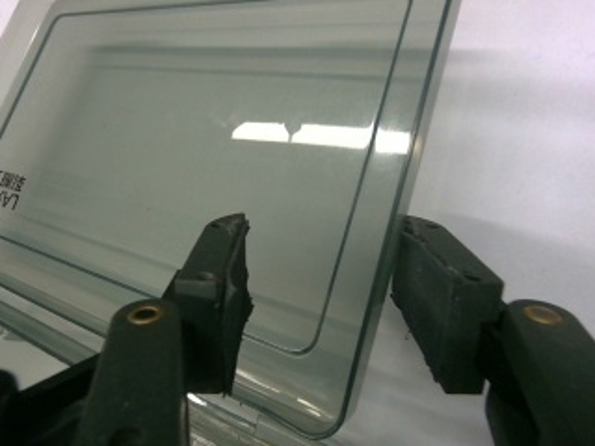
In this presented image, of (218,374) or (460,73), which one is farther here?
(460,73)

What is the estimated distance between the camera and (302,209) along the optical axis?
124 millimetres

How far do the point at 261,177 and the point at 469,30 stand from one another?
0.282 ft

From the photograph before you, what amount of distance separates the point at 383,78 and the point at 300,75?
35 millimetres

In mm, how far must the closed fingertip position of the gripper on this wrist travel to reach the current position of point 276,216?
21

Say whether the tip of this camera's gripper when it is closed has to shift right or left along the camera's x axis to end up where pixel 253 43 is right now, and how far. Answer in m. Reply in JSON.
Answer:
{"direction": "left", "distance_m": 0.024}

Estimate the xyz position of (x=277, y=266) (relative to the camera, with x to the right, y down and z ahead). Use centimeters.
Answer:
(-0.6, 1.3, 11.9)

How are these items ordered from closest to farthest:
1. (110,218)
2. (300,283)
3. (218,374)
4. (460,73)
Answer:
1. (218,374)
2. (300,283)
3. (460,73)
4. (110,218)

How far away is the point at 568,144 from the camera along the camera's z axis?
0.384ft

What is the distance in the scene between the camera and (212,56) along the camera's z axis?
17.4 centimetres

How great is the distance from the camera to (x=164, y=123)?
173mm

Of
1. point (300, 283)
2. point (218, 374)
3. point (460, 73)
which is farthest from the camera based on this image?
point (460, 73)

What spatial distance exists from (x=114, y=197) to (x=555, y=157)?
162 mm

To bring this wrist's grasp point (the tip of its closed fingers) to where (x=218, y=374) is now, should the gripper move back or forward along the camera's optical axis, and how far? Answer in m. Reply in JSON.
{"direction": "back", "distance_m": 0.041}

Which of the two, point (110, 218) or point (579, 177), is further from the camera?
point (110, 218)

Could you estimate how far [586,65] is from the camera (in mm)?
122

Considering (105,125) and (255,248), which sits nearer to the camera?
(255,248)

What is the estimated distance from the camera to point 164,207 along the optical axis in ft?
0.52

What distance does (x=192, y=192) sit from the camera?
0.15 m

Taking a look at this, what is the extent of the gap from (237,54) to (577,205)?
0.13m

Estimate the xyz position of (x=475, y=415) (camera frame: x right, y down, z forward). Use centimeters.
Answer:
(4.5, 4.9, 10.4)

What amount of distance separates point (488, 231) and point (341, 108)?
0.06 metres

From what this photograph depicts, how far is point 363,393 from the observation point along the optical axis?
105mm

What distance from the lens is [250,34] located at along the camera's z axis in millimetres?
170

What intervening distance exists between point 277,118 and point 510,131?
7.6 centimetres

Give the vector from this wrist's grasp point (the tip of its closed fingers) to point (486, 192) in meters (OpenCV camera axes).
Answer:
(0.050, -0.015, 0.009)

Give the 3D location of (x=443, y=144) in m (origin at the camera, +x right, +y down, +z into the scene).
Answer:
(0.045, -0.025, 0.127)
